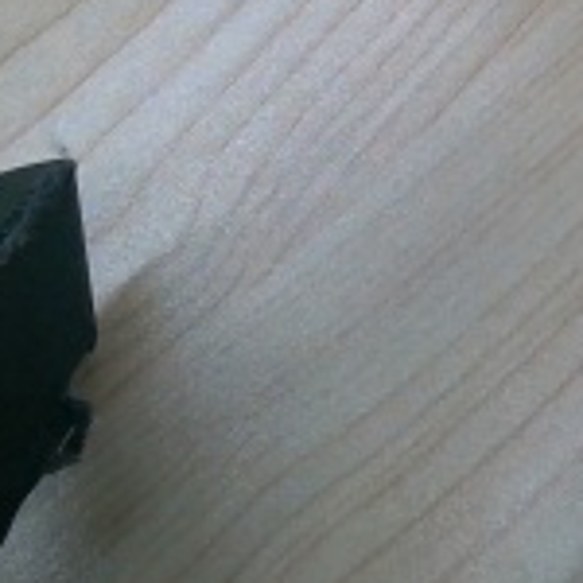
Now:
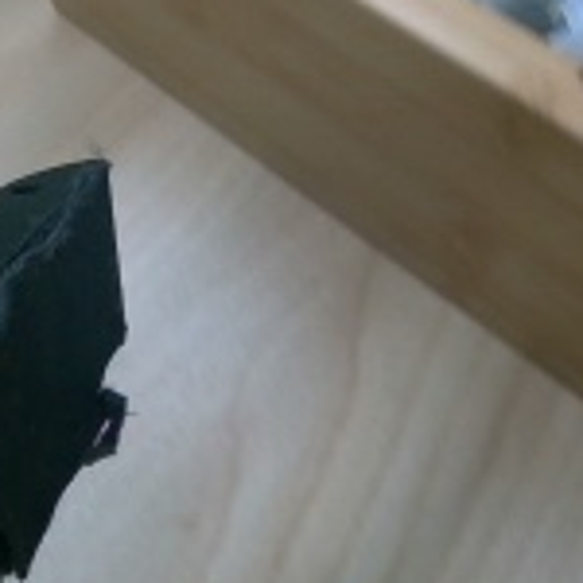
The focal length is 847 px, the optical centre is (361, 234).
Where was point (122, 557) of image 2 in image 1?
out of view
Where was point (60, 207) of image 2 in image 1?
on the gripper
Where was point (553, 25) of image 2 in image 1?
out of view
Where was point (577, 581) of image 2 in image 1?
out of view
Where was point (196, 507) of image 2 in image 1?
out of view
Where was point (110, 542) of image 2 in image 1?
out of view
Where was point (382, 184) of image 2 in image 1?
out of view
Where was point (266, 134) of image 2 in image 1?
out of view
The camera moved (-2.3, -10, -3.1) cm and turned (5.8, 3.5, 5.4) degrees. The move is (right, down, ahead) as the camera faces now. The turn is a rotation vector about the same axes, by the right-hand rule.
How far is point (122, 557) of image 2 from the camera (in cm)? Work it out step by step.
Match in image 1: out of view, so can't triangulate
Depth ≈ 16.4 cm
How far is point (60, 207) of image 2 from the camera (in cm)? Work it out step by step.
Match in image 1: it moves with the camera, so can't triangulate
Depth ≈ 8.7 cm
